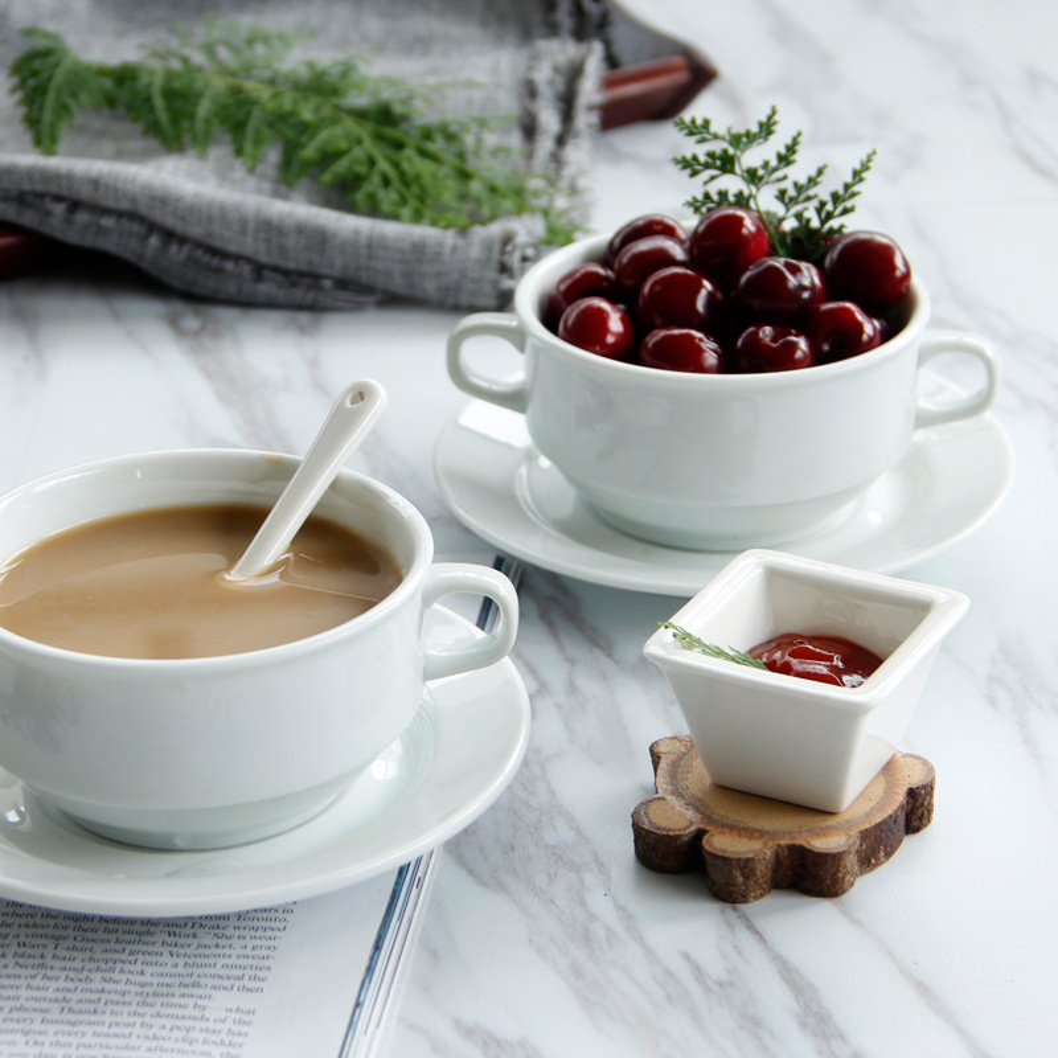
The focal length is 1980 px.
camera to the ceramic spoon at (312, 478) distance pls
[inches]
19.2

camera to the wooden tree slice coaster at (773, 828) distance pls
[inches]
18.7

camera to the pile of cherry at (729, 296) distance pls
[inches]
23.2

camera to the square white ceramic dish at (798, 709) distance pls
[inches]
18.4

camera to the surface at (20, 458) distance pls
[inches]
27.2

